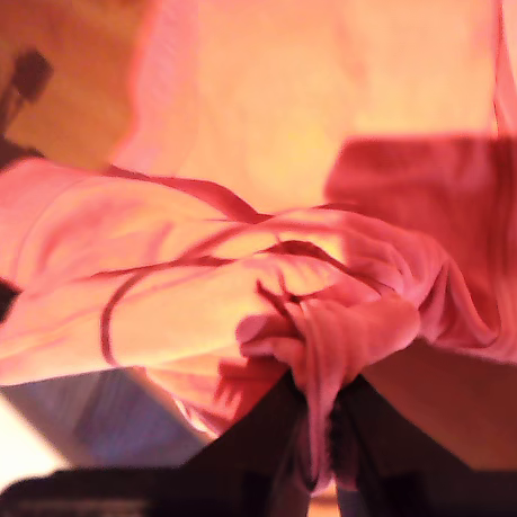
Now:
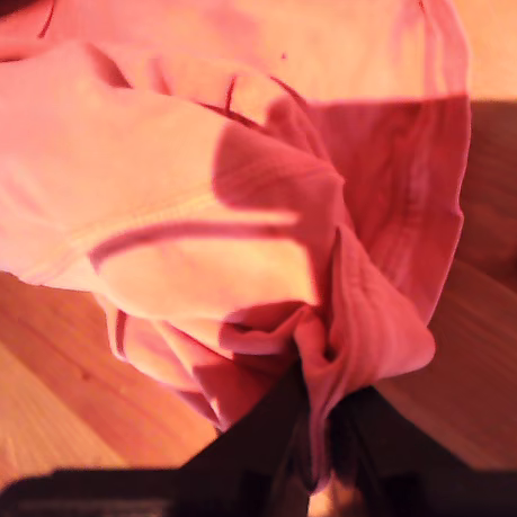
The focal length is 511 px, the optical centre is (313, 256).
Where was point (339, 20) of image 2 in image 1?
out of view
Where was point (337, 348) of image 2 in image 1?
moved
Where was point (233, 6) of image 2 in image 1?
out of view
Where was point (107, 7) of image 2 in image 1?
out of view
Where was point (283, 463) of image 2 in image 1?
on the gripper
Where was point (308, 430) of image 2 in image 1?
on the gripper
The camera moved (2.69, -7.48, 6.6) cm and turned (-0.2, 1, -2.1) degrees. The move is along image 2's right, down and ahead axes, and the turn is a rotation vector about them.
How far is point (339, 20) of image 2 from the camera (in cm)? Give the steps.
Match in image 1: out of view, so can't triangulate
Depth by eye ≈ 17.0 cm
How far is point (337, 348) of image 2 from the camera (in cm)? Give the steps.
Match in image 1: it moved, so can't triangulate
Depth by eye ≈ 10.5 cm
